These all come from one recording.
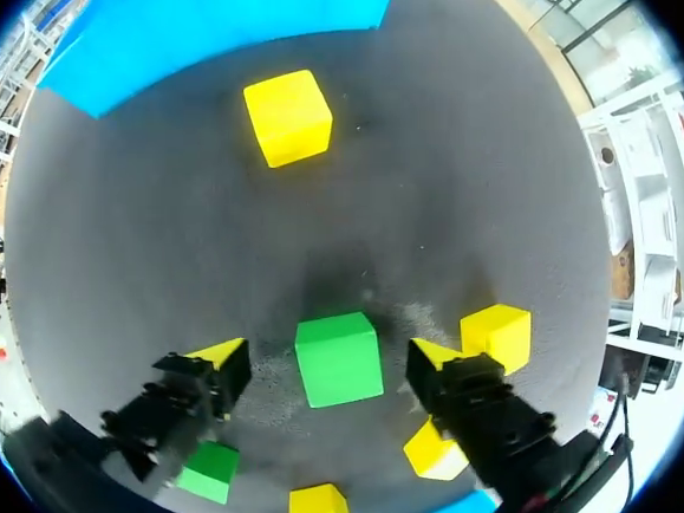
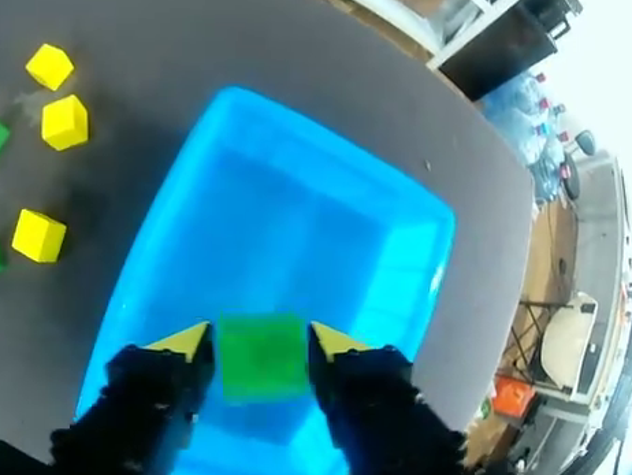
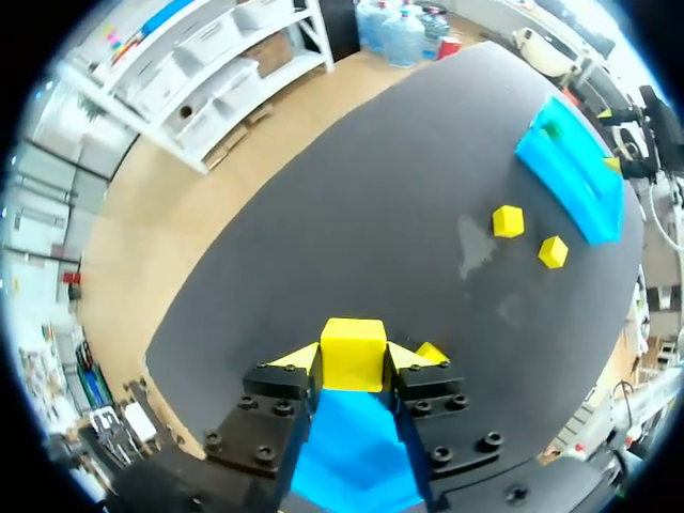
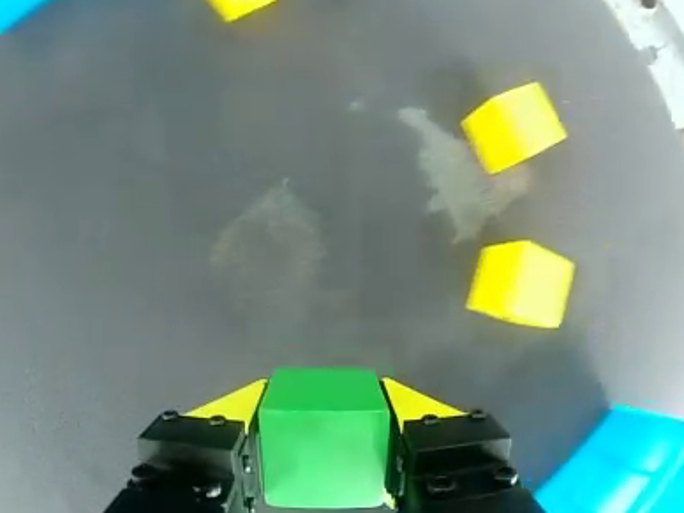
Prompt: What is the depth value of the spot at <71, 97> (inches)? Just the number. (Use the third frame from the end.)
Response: 5.4

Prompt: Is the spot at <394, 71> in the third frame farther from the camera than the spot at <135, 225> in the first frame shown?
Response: yep

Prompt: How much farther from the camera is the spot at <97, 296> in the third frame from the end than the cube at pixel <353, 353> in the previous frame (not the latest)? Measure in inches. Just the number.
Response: 2.6

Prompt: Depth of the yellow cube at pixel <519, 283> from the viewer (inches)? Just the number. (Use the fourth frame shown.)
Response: 5.2

